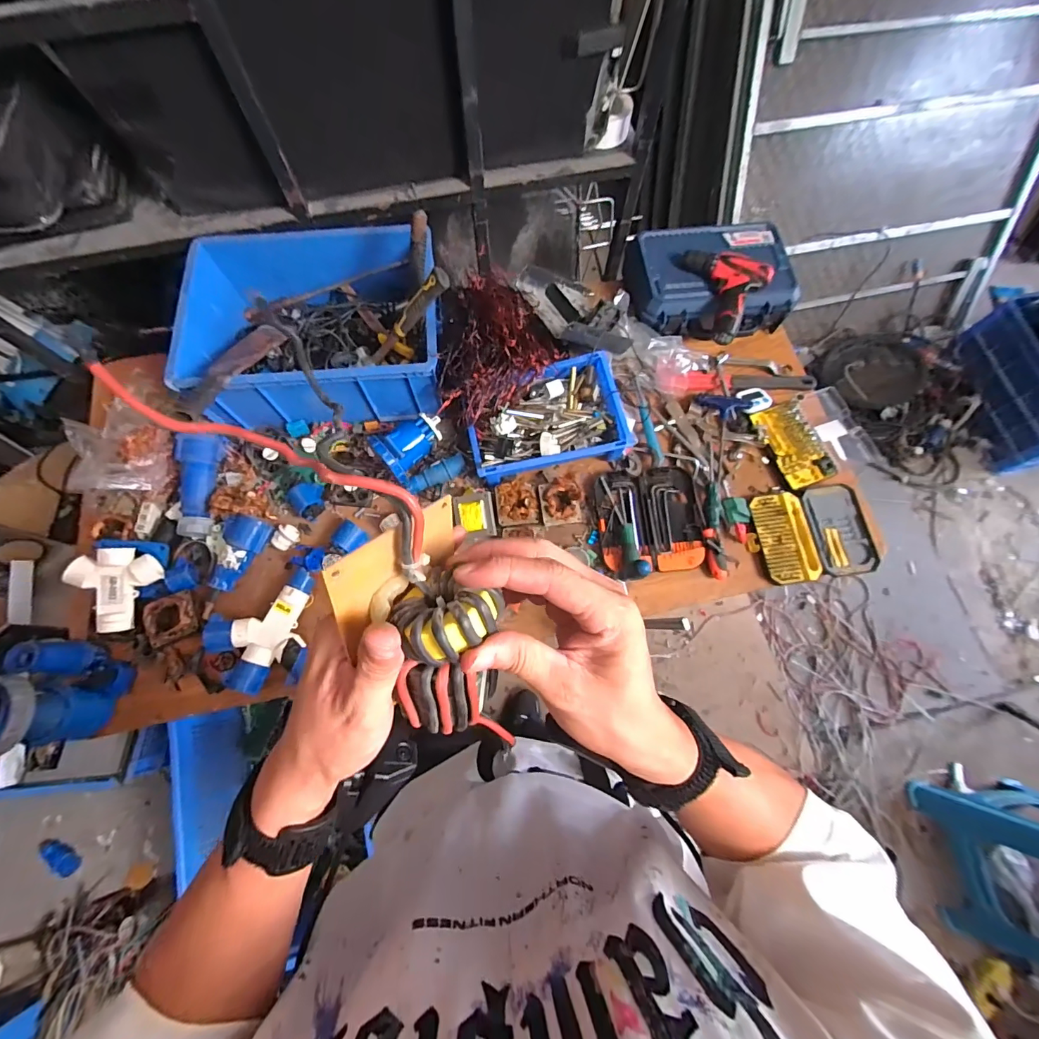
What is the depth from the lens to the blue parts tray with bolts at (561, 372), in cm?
90.2
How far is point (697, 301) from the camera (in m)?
0.96
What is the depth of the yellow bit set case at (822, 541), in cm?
88.9
